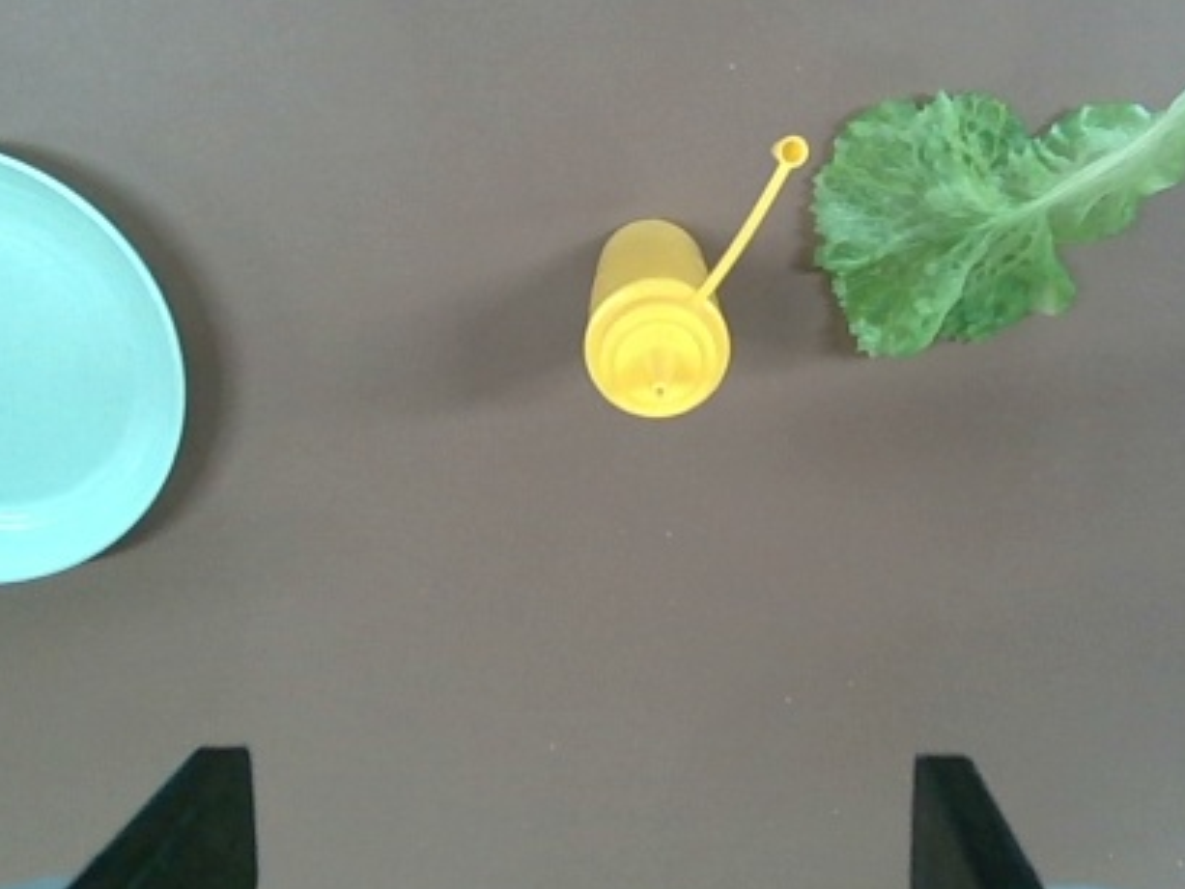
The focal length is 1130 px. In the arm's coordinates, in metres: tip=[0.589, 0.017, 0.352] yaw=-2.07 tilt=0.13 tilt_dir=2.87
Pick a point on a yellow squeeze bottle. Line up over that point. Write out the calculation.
Yellow squeeze bottle: pixel (656, 340)
Spot straight below the gripper: (608, 402)
Offset right in the picture ≈ 0.015 m
Offset up in the picture ≈ 0.021 m
Picture right, in the arm's axes = (cos(yaw), sin(yaw)) = (cos(-2.07), sin(-2.07)) = (-0.479, -0.878)
Picture up, in the arm's axes = (-sin(yaw), cos(yaw)) = (0.878, -0.479)
Move = offset right × picture right + offset up × picture up = 0.015 × (-0.479, -0.878) + 0.021 × (0.878, -0.479) = (0.011, -0.023) m
Target = tip + move = (0.589, 0.017) + (0.011, -0.023) = (0.600, -0.006) m
Length of the move = √(0.011² + (-0.023)²) = 0.025 m
Lined up before moving (within 0.02 m)? 0.025 ≥ 0.02, so no
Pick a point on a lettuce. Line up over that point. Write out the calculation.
Lettuce: pixel (945, 209)
Spot straight below the gripper: (608, 402)
Offset right in the picture ≈ 0.144 m
Offset up in the picture ≈ 0.048 m
Picture right, in the arm's axes = (cos(yaw), sin(yaw)) = (cos(-2.07), sin(-2.07)) = (-0.479, -0.878)
Picture up, in the arm's axes = (-sin(yaw), cos(yaw)) = (0.878, -0.479)
Move = offset right × picture right + offset up × picture up = 0.144 × (-0.479, -0.878) + 0.048 × (0.878, -0.479) = (-0.027, -0.149) m
Target = tip + move = (0.589, 0.017) + (-0.027, -0.149) = (0.562, -0.132) m
Length of the move = √((-0.027)² + (-0.149)²) = 0.151 m
Lined up before moving (within 0.02 m)? 0.151 ≥ 0.02, so no
